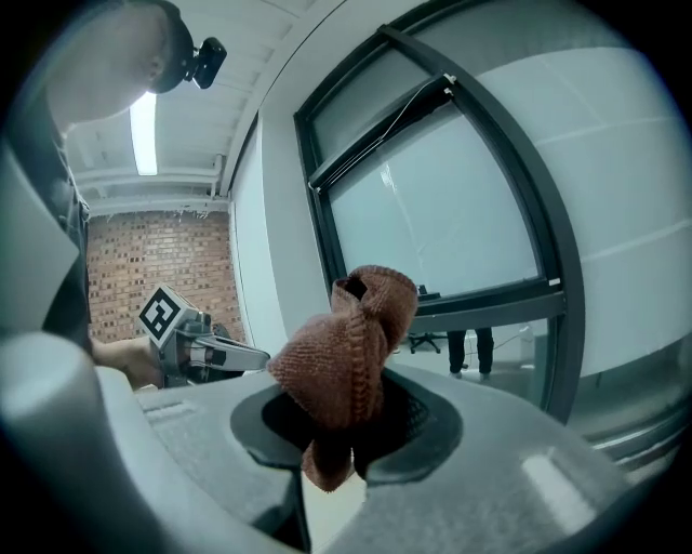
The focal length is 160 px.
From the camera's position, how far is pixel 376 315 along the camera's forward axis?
2.85 inches

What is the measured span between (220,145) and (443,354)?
3.73 m

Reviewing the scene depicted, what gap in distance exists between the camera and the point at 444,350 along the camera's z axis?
197.7 centimetres

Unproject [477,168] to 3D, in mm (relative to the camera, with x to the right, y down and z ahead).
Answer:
(453, -373, 417)

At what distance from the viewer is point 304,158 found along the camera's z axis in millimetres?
964

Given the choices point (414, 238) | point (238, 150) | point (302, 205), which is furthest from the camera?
point (238, 150)

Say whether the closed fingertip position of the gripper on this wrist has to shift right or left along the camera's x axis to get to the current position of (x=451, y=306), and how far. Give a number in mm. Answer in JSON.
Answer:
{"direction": "right", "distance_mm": 351}

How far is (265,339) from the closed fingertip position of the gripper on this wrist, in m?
1.03

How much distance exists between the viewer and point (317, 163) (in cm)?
102.2

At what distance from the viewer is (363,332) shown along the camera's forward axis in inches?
2.61

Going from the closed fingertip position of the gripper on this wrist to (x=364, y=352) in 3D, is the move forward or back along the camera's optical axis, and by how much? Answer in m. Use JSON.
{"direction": "back", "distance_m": 0.042}

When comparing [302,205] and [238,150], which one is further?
[238,150]

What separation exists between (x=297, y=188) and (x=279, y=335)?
2.781ft

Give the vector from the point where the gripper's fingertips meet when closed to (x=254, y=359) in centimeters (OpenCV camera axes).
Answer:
(-11.9, 6.2, 8.5)

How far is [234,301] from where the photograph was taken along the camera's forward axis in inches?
60.90

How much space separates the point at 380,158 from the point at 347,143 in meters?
0.18

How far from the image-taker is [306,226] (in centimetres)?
90.4

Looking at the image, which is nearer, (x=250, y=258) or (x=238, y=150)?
(x=250, y=258)

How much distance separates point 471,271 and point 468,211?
20.7cm

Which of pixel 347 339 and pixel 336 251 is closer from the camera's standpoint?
pixel 347 339

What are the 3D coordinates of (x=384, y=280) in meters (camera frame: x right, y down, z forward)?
(0.018, 0.003, 0.078)

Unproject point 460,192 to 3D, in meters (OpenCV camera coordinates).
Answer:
(0.401, -0.296, 0.476)

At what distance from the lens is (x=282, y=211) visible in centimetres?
81.4

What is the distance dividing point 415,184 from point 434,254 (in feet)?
0.98

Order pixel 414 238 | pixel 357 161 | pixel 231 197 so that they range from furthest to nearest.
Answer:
pixel 231 197 > pixel 357 161 > pixel 414 238

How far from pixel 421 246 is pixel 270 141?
1139 mm

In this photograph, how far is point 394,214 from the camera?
2.204ft
